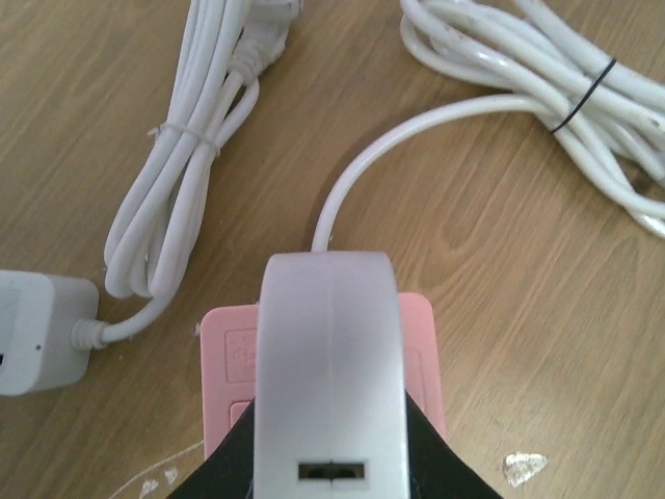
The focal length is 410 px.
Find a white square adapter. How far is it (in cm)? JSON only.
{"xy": [43, 306], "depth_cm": 16.3}
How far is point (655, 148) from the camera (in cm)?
18.3
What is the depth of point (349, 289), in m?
0.072
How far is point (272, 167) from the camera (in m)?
0.202
